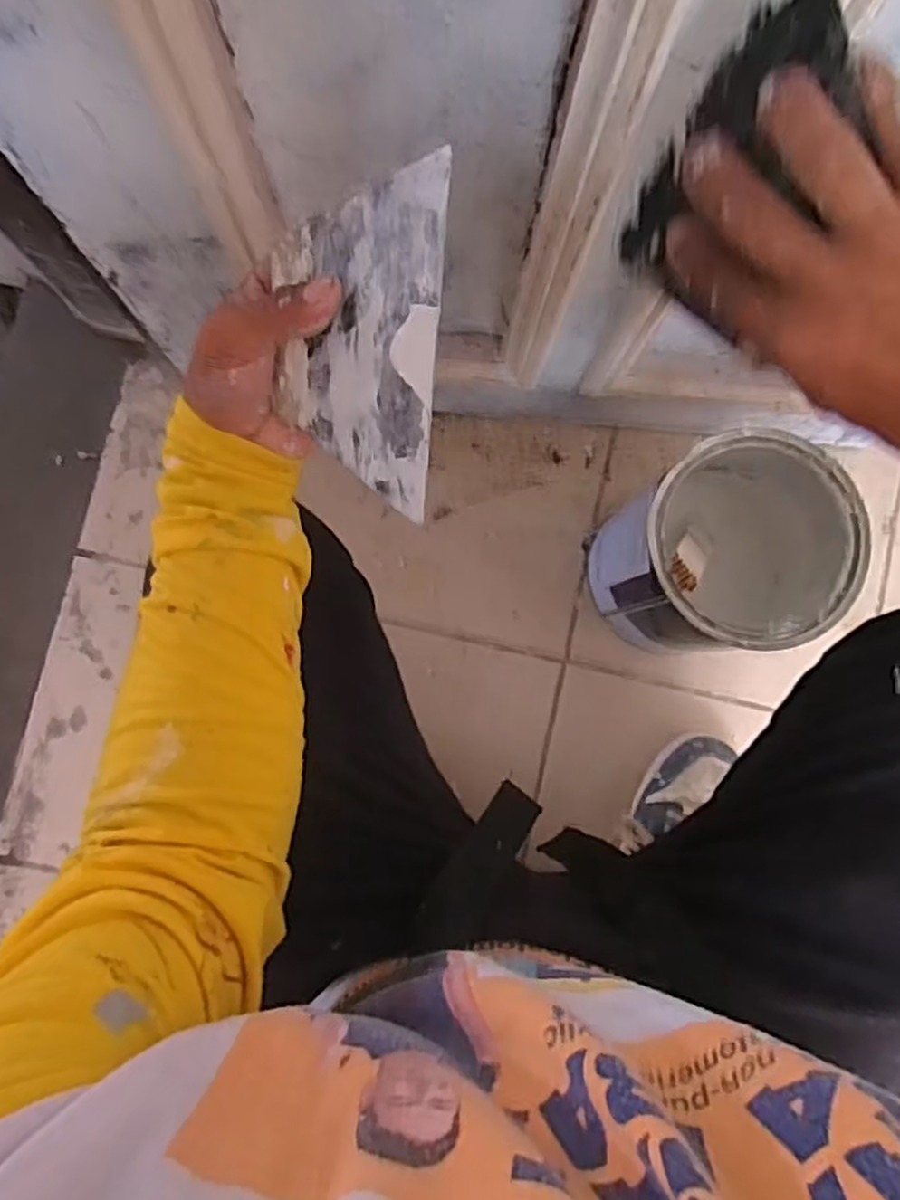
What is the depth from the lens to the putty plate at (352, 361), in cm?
32.4
